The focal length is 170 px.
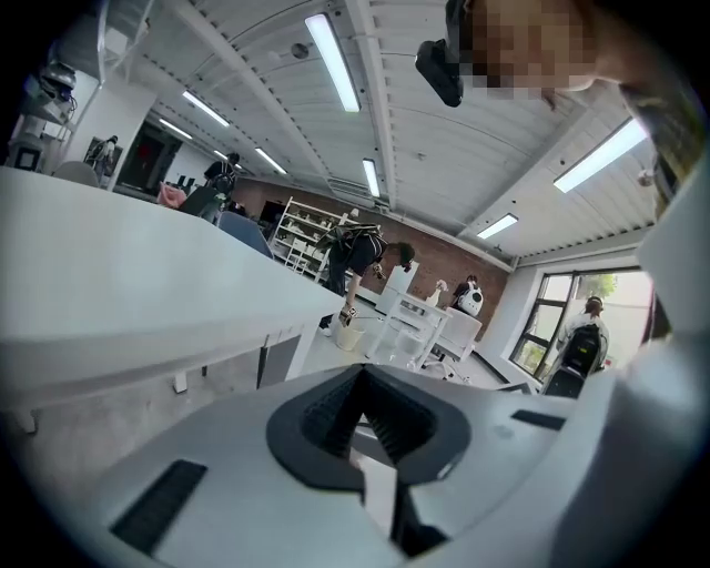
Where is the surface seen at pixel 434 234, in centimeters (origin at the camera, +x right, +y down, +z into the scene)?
(203.9, -128.4, 416.7)

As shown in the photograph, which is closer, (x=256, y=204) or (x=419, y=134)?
(x=419, y=134)

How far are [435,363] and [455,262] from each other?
123.01 inches

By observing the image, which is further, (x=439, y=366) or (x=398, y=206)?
(x=398, y=206)

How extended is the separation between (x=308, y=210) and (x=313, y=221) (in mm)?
376

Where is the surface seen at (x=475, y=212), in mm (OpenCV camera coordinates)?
(2436, -1460, 2917)

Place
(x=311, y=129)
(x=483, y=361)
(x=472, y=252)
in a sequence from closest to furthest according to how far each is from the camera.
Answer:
(x=311, y=129)
(x=483, y=361)
(x=472, y=252)

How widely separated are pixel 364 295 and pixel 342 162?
3384 mm

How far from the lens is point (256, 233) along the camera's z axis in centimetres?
85.0

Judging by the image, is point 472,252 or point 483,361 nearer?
point 483,361

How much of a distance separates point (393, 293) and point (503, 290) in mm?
3145

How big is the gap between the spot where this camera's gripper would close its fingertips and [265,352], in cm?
64.3

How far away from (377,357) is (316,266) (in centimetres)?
325.5

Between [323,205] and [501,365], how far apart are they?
6132 millimetres

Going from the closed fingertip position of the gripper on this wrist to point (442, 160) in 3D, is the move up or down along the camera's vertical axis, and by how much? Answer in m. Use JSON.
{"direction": "up", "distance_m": 1.972}

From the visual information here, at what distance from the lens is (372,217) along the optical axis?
15.079ft

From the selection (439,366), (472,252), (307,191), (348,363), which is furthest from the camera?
(307,191)

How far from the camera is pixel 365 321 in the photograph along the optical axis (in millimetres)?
2892

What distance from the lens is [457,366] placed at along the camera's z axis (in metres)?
2.427

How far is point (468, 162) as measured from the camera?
1.869m

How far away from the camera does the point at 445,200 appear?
121.81 inches

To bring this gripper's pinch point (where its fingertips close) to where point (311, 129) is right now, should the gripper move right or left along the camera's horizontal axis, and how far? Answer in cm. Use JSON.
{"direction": "left", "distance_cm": 91.1}

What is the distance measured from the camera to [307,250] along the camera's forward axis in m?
4.442

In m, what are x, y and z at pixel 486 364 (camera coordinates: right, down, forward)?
(3.082, 1.976, 3.205)

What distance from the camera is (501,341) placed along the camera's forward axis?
3.100m

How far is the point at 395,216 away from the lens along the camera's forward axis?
438.5 centimetres

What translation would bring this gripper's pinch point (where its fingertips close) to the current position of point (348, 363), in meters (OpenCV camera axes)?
(-0.093, 0.693, 1.340)
